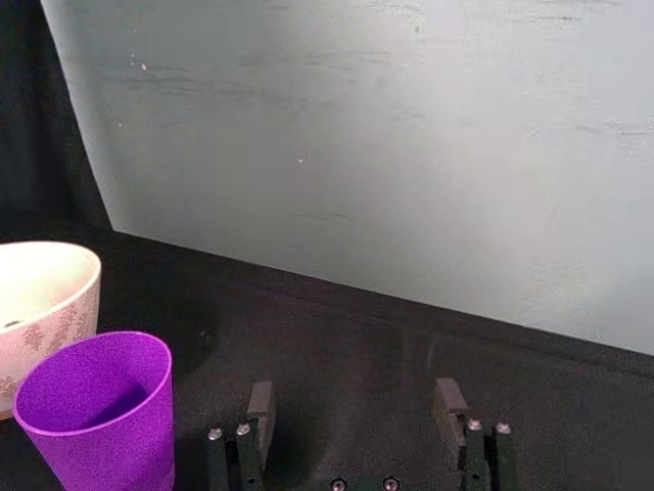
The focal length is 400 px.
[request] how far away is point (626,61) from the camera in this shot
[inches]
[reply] Around 19.6 in.
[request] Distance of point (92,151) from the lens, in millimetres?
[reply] Around 885 mm.
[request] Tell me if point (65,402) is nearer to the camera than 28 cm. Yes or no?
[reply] Yes.
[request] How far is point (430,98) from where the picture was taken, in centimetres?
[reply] Around 59.7 cm.
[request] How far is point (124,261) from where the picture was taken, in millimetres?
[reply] Around 452 mm.
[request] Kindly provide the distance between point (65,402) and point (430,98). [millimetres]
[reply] Around 572 mm.
